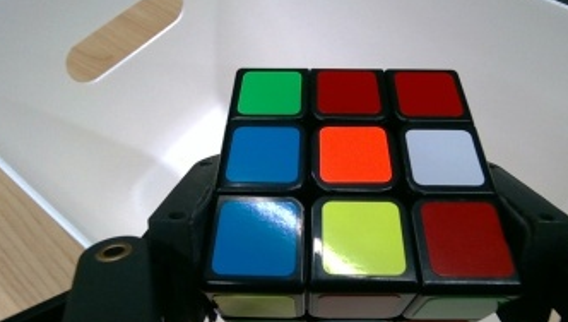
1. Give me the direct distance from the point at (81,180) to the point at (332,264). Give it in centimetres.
approx. 20.1cm
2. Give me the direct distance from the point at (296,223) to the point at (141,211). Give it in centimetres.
approx. 22.1cm
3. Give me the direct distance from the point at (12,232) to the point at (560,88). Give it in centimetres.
approx. 35.0cm
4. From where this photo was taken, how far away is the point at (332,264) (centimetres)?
approx. 7.2cm
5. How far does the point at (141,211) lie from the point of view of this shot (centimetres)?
approx. 27.1cm
